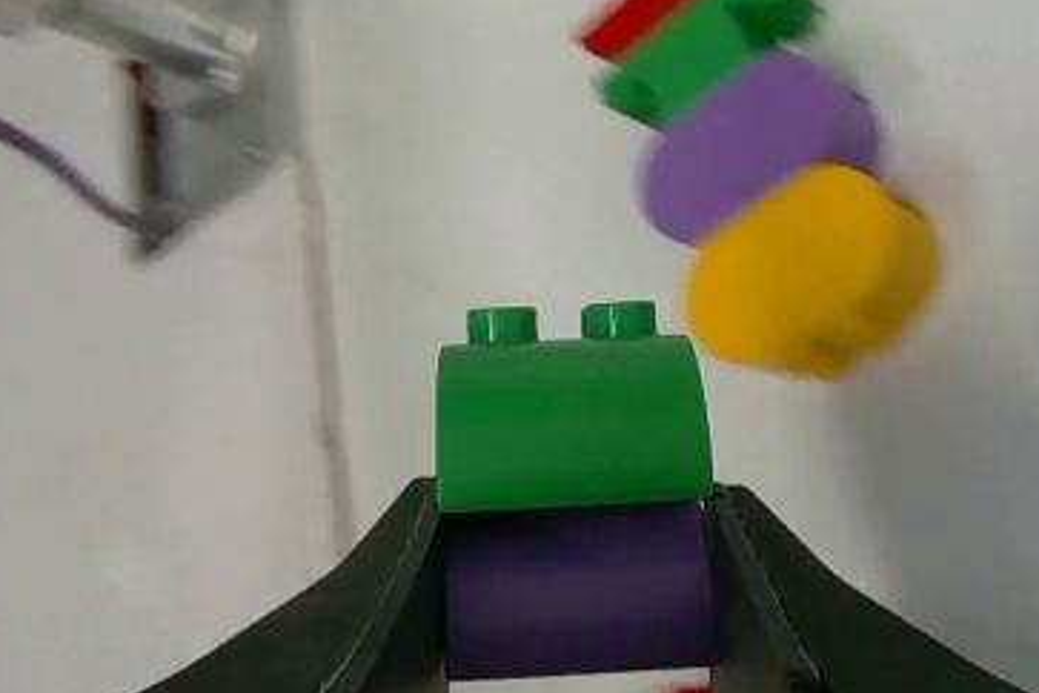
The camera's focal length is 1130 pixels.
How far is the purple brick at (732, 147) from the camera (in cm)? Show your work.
Physical size ~ 6.5 cm
Opposite edges: (641, 183), (862, 97)
Apparent size = sqrt((862 - 641)**2 + (183 - 97)**2) = 237 px
Distance = focal length * physical size / apparent size = 1130 * 6.5 / 237 = 31.0 cm
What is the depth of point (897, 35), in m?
0.312
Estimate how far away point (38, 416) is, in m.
0.584
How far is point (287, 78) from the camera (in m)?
0.494
